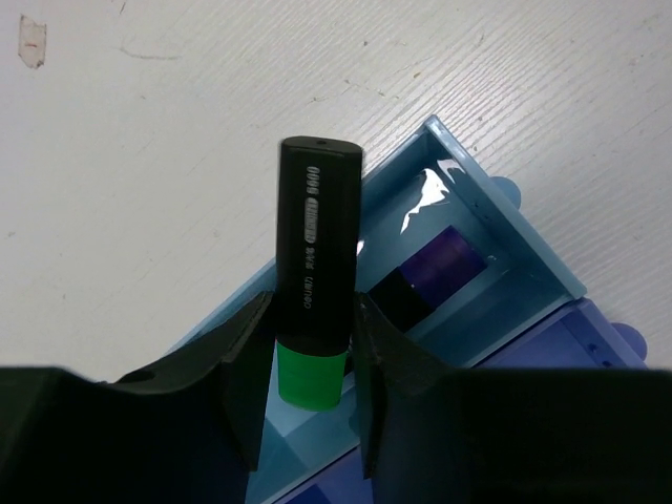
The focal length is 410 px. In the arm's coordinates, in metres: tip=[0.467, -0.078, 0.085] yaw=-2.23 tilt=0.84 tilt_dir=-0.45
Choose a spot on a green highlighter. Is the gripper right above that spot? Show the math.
Green highlighter: pixel (320, 168)
Going straight down, the gripper lands at: (313, 302)
Gap right in the image ~ 0.011 m
Gap up in the image ~ 0.043 m
Image right, in the arm's axes = (cos(yaw), sin(yaw)) = (cos(-2.23), sin(-2.23)) = (-0.612, -0.790)
Image up, in the arm's axes = (-sin(yaw), cos(yaw)) = (0.790, -0.612)
Move = gap right * image right + gap up * image up = 0.011 * (-0.612, -0.790) + 0.043 * (0.790, -0.612) = (0.027, -0.035) m
Goal = tip + move = (0.467, -0.078) + (0.027, -0.035) = (0.494, -0.113) m
Length of the move = sqrt(0.027**2 + (-0.035)**2) = 0.044 m
Lined up (within 0.02 m)? 0.044 >= 0.02, so no
